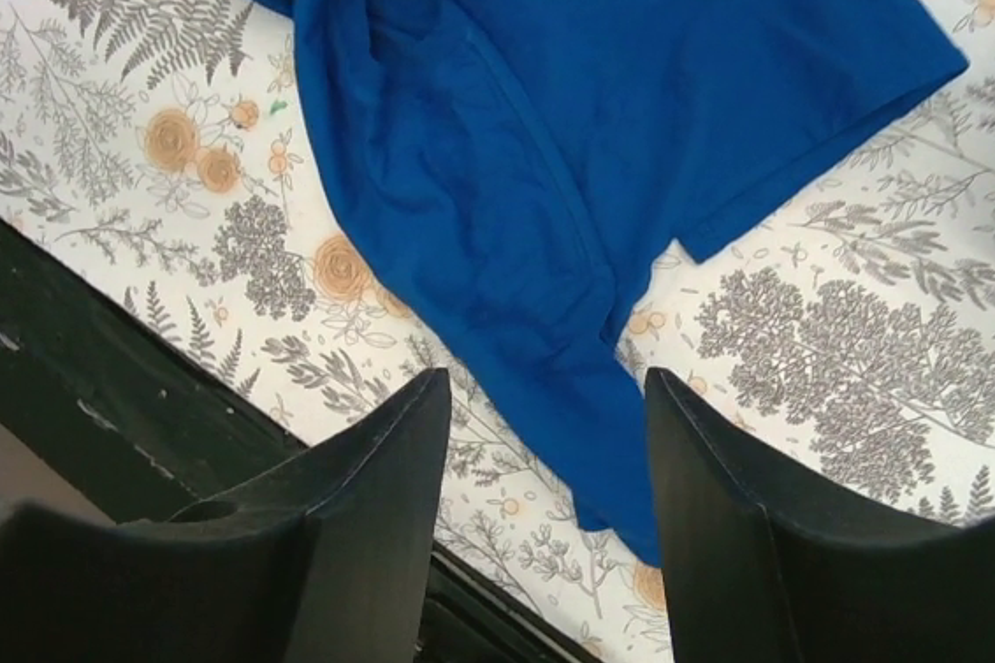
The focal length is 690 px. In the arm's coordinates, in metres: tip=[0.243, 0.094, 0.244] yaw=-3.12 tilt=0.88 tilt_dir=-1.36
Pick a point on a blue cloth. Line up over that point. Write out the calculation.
Blue cloth: pixel (570, 67)
Where the gripper would land: (648, 324)
Gap right in the picture ≈ -0.038 m
Gap up in the picture ≈ 0.134 m
Picture right, in the arm's axes = (cos(yaw), sin(yaw)) = (cos(-3.12), sin(-3.12)) = (-1.000, -0.022)
Picture up, in the arm's axes = (-sin(yaw), cos(yaw)) = (0.022, -1.000)
Move = gap right × picture right + gap up × picture up = -0.038 × (-1.000, -0.022) + 0.134 × (0.022, -1.000) = (0.041, -0.133) m
Target = tip + move = (0.243, 0.094) + (0.041, -0.133) = (0.284, -0.039) m
Distance to move = √(0.041² + (-0.133)²) = 0.139 m
Lined up before the move (within 0.02 m)? 0.139 ≥ 0.02, so no
